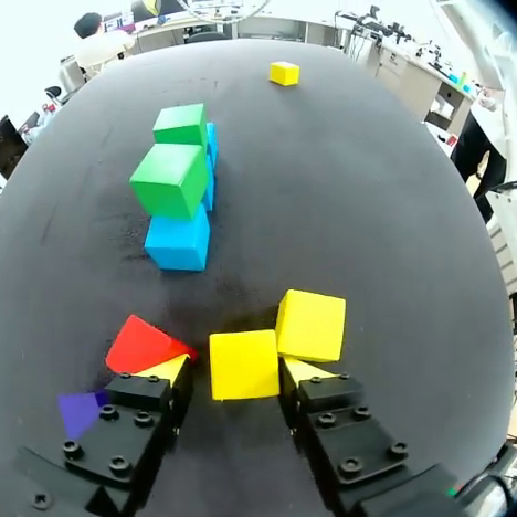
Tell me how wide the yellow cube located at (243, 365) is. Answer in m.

0.030 m

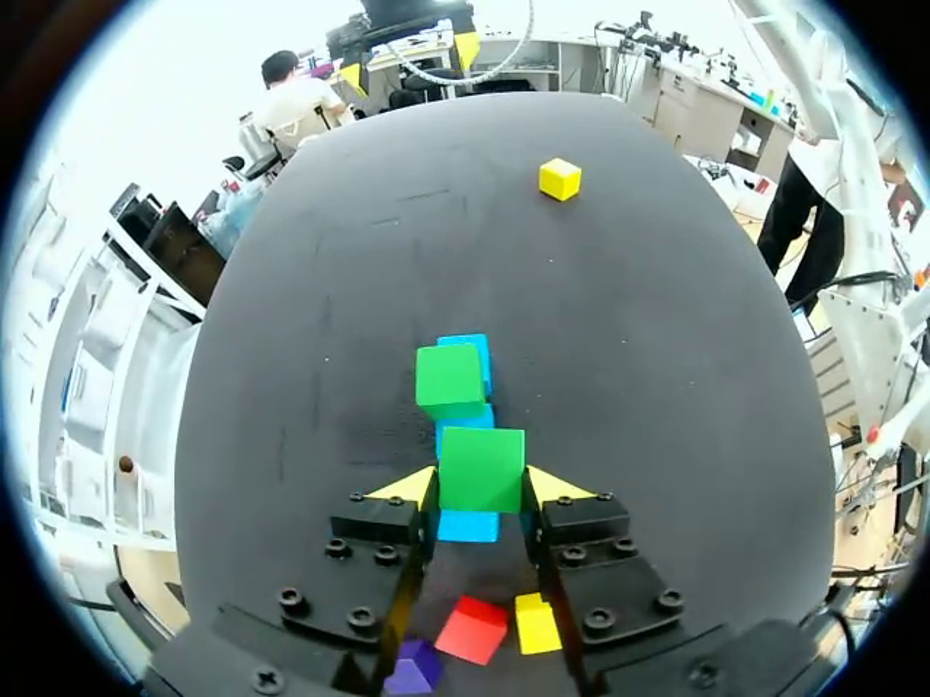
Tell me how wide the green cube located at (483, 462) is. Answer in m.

0.031 m

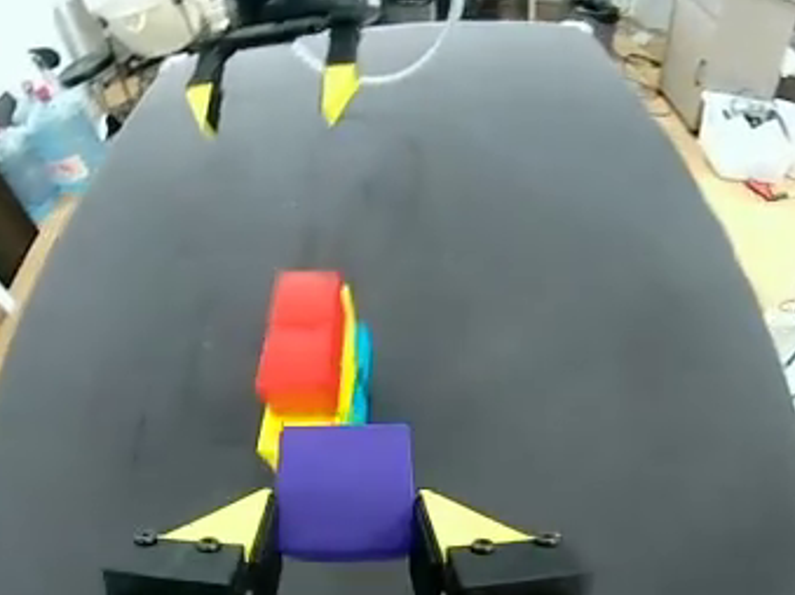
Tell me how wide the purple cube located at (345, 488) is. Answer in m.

0.033 m

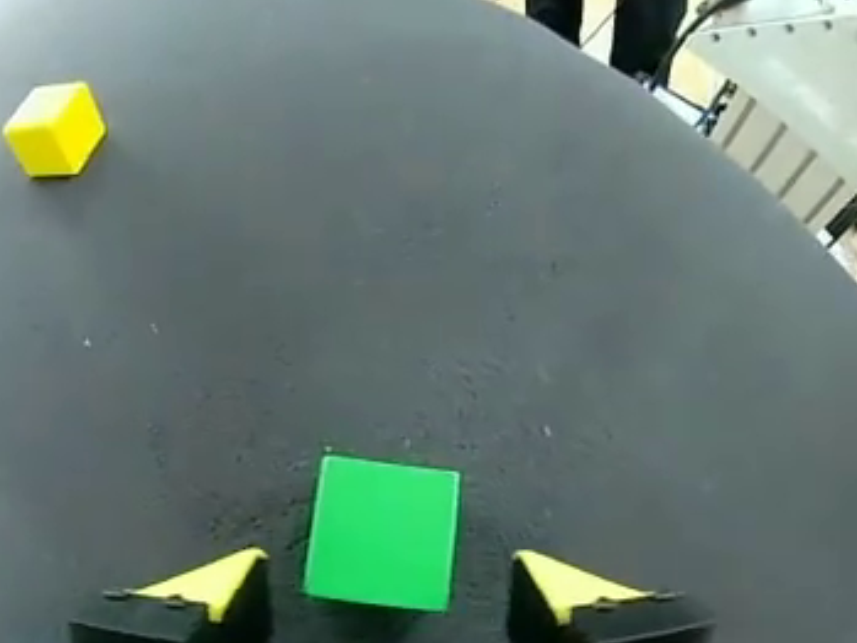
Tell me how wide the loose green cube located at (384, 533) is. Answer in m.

0.031 m

